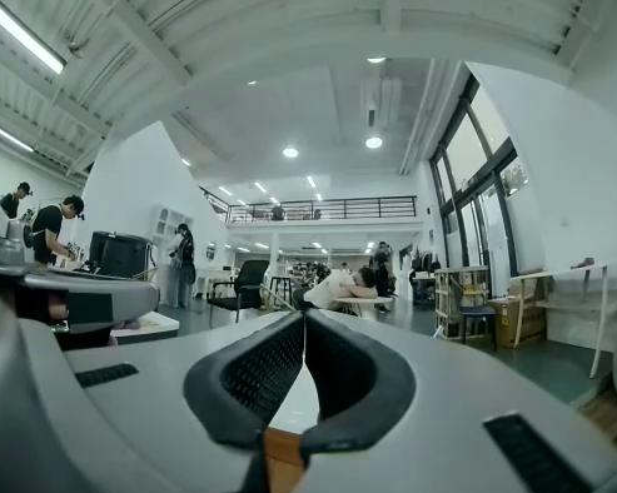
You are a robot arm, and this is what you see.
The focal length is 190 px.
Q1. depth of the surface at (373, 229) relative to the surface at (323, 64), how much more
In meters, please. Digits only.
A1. 5.00

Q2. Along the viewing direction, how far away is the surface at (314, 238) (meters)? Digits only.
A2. 6.88

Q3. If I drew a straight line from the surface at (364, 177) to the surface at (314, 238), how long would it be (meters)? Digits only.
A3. 2.98

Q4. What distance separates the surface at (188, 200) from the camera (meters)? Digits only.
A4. 3.93

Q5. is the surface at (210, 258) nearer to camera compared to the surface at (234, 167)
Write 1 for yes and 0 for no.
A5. 1

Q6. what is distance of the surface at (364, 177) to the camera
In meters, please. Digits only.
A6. 6.54

